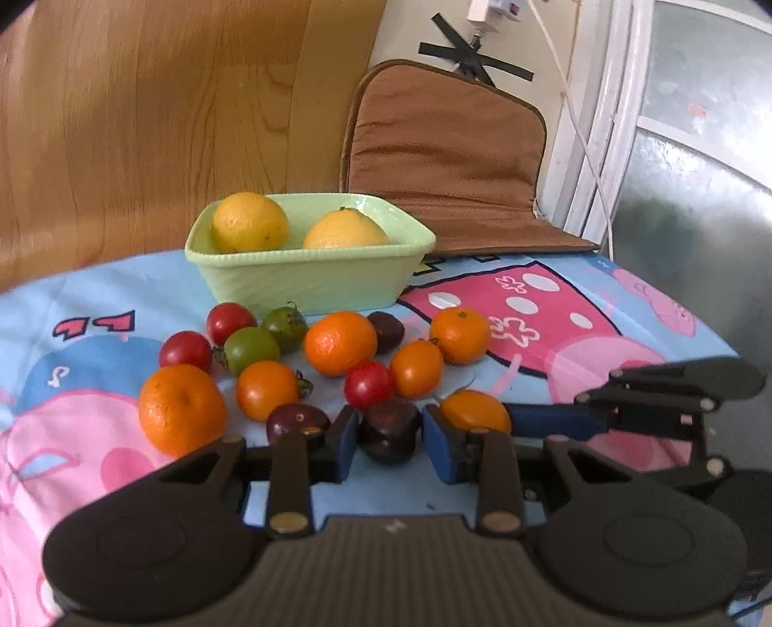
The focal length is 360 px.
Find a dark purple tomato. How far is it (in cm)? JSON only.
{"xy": [389, 429], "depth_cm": 14.2}
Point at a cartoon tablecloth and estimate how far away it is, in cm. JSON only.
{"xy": [555, 314], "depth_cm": 29.1}
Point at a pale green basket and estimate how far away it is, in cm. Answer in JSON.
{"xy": [309, 275], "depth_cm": 21.3}
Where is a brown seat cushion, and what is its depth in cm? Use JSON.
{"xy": [444, 159], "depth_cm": 46.5}
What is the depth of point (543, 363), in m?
0.229
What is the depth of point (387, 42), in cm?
34.1
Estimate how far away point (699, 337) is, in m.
0.316
